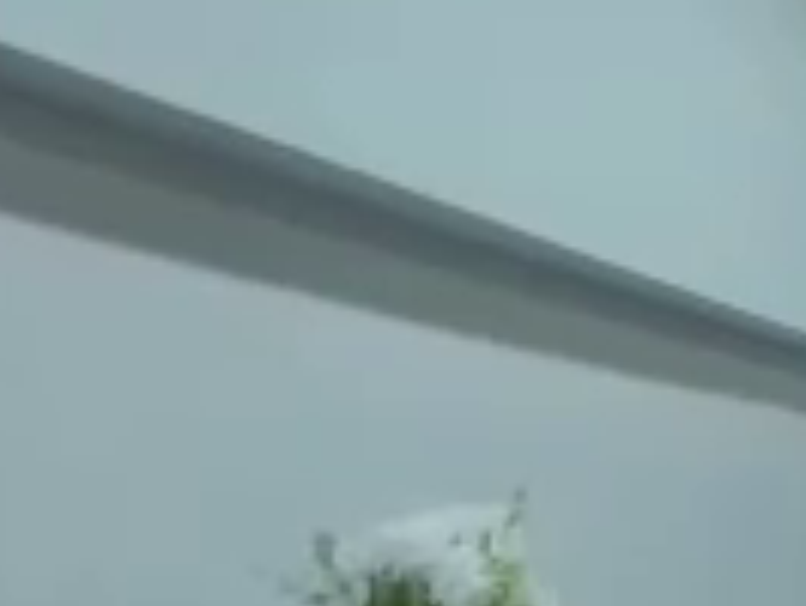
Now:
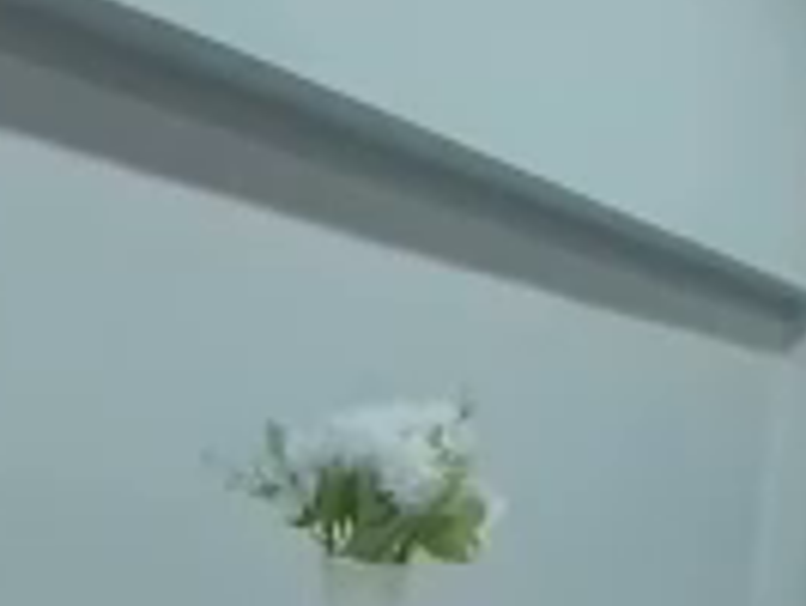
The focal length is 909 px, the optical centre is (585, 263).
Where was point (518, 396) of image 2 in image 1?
[577, 477]
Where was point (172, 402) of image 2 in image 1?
[229, 495]
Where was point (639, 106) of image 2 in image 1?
[688, 180]
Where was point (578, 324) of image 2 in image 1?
[636, 401]
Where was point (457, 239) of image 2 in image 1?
[511, 321]
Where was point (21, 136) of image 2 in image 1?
[75, 235]
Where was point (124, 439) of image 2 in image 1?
[182, 532]
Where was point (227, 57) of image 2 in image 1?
[275, 152]
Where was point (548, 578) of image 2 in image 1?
out of view
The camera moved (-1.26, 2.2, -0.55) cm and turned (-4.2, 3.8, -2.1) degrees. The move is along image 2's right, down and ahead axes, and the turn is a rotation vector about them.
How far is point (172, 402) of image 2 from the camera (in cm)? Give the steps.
Match in image 1: (229, 495)
Lens distortion: too large to triangulate
Estimated depth ≈ 118.8 cm
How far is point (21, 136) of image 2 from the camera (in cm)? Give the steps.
Match in image 1: (75, 235)
Lens distortion: too large to triangulate
Estimated depth ≈ 104.3 cm
